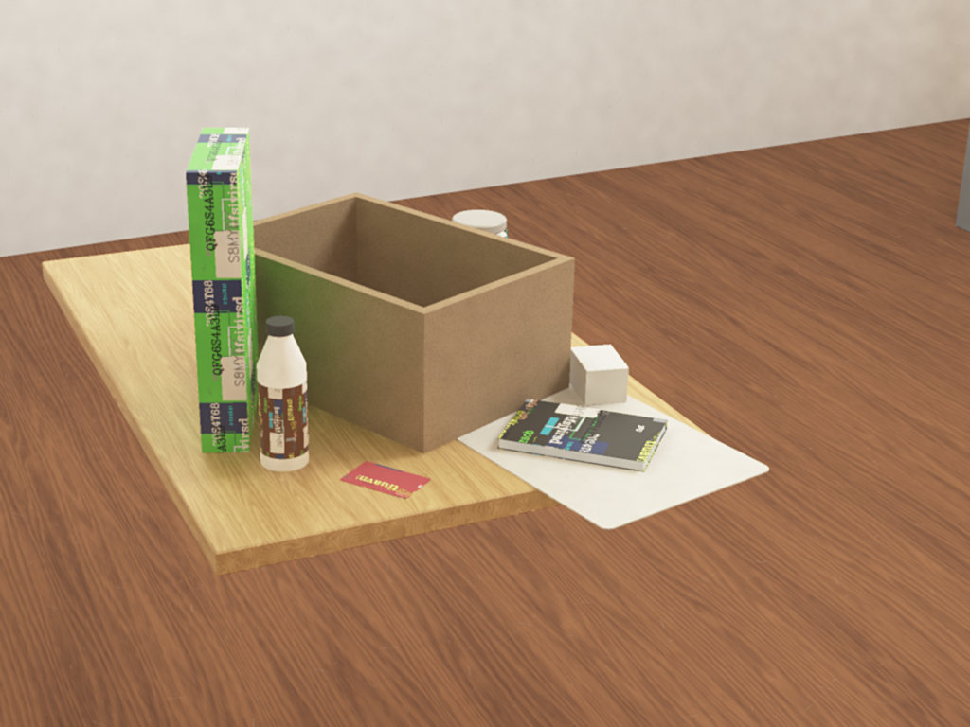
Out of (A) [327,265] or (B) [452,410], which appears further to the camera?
(A) [327,265]

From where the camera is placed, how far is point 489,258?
1993 millimetres

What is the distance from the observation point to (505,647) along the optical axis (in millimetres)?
2765

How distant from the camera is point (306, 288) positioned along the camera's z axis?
1.861 metres

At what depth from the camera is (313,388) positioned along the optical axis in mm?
1906

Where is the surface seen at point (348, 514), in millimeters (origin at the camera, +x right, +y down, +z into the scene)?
(-144, 159, 1672)

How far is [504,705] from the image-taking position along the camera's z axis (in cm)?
260.5

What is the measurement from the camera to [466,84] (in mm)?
5125

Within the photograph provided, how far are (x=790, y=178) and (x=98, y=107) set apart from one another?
2.339 metres

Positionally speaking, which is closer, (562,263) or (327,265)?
(562,263)

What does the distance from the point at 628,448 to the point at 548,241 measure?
3.029 meters

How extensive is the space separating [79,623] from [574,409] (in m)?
1.299

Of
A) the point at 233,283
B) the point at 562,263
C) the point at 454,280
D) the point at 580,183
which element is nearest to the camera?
the point at 233,283

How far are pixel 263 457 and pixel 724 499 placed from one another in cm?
169.9

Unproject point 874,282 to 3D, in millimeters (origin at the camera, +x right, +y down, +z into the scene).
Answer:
(1105, -229, 4509)

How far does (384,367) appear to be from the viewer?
180.7cm

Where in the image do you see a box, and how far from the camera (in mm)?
[599, 375], 1918 mm

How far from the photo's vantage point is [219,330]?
1741 mm
